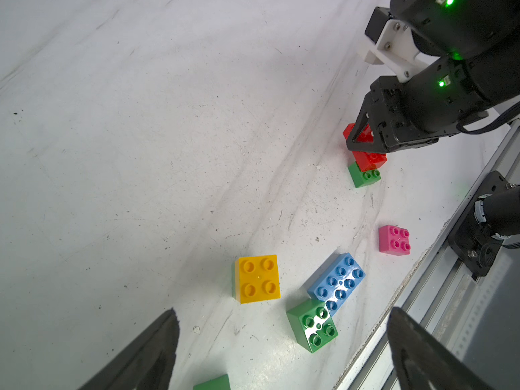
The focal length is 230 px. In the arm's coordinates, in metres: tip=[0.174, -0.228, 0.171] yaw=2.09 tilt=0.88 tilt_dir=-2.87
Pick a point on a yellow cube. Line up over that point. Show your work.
Yellow cube: at (257, 278)
Going straight down, the gripper lands at: (242, 304)
Error right in the picture ≈ 0.011 m
Error up in the picture ≈ 0.017 m
Picture right, in the arm's axes = (cos(yaw), sin(yaw)) = (cos(2.09), sin(2.09)) = (-0.496, 0.868)
Picture up, in the arm's axes = (-sin(yaw), cos(yaw)) = (-0.868, -0.496)
Move = error right × picture right + error up × picture up = 0.011 × (-0.496, 0.868) + 0.017 × (-0.868, -0.496) = (-0.020, 0.001) m
Target = tip + move = (0.174, -0.228) + (-0.020, 0.001) = (0.154, -0.227) m
Distance to move = √((-0.020)² + 0.001²) = 0.02002 m
Lined up before moving (within 0.02 m)? 0.02002 ≥ 0.02, so no
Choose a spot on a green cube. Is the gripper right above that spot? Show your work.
Green cube: at (364, 176)
Going straight down, the gripper lands at: (242, 304)
Error right in the picture ≈ 0.166 m
Error up in the picture ≈ 0.141 m
Picture right, in the arm's axes = (cos(yaw), sin(yaw)) = (cos(2.09), sin(2.09)) = (-0.496, 0.868)
Picture up, in the arm's axes = (-sin(yaw), cos(yaw)) = (-0.868, -0.496)
Move = error right × picture right + error up × picture up = 0.166 × (-0.496, 0.868) + 0.141 × (-0.868, -0.496) = (-0.205, 0.074) m
Target = tip + move = (0.174, -0.228) + (-0.205, 0.074) = (-0.031, -0.154) m
Distance to move = √((-0.205)² + 0.074²) = 0.218 m
Lined up (within 0.02 m)? 0.218 ≥ 0.02, so no
